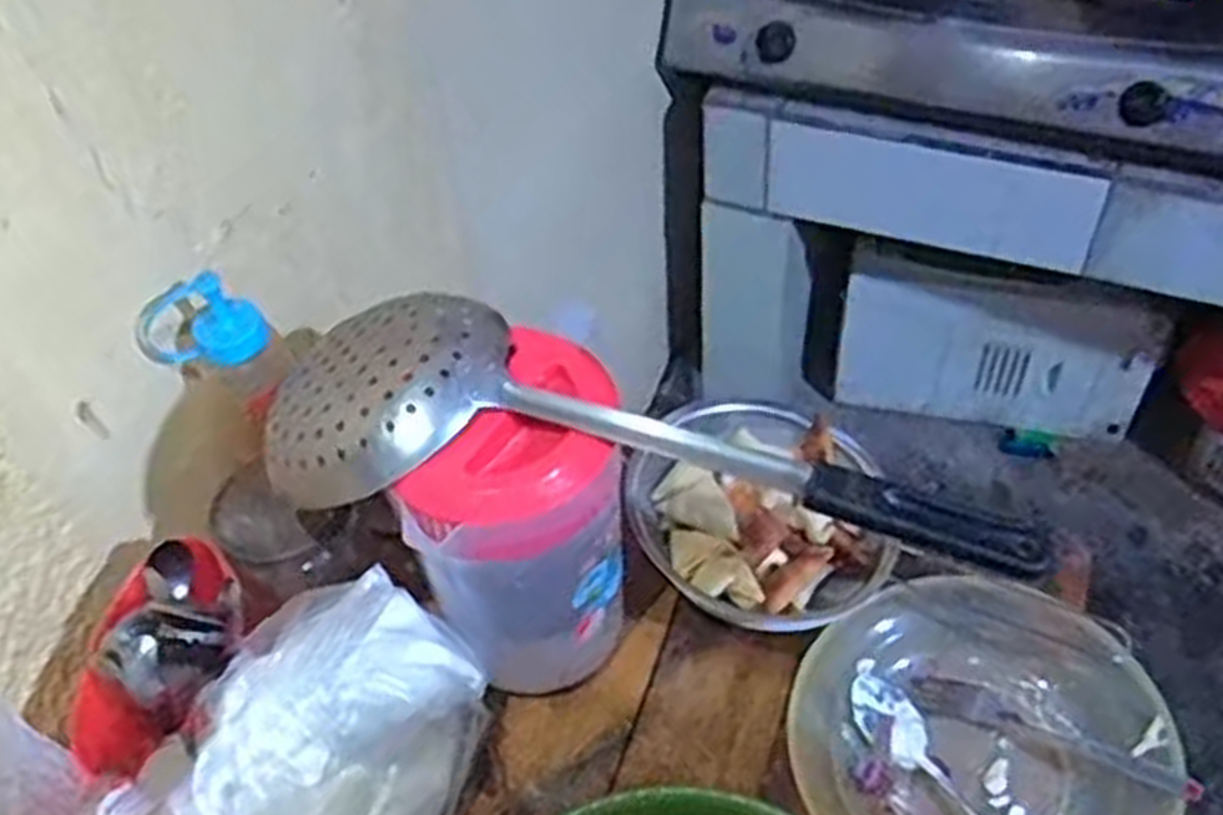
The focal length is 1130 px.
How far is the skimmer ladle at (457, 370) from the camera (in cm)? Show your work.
Edge pixels: (263, 458), (1050, 538)
True size ≈ 39.6 cm
Size in pixels = √((1050 - 263)² + (538 - 458)²) = 791 px
Distance = focal length · true size / size in pixels = 1130 · 39.6 / 791 = 56.6 cm
